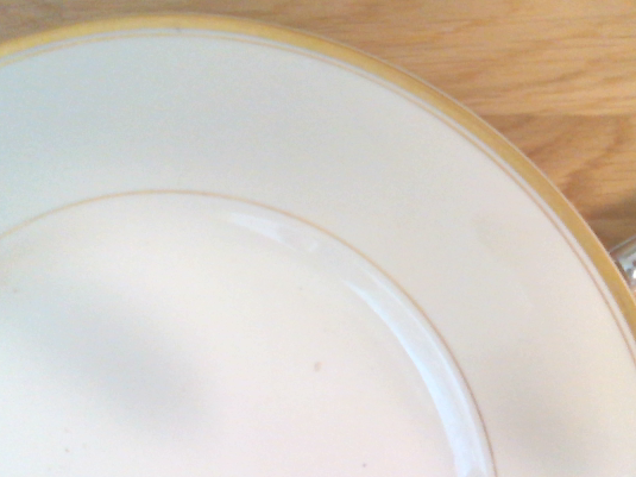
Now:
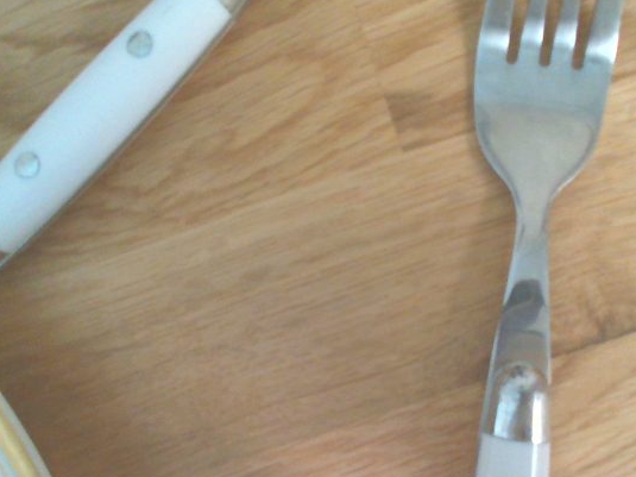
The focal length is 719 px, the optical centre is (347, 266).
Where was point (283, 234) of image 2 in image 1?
out of view
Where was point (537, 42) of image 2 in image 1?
out of view
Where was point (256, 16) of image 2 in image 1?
out of view
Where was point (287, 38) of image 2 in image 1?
out of view
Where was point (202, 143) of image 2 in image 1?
out of view
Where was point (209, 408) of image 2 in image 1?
out of view
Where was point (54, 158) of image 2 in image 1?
out of view
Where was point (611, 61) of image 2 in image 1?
out of view
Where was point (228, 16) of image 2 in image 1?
out of view
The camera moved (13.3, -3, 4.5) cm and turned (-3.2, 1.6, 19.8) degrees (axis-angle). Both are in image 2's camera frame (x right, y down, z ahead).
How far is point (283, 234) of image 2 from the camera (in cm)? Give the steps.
Match in image 1: out of view, so can't triangulate
Depth by eye ≈ 14.6 cm
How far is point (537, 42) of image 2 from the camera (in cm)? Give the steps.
Match in image 1: out of view, so can't triangulate
Depth by eye ≈ 14.2 cm
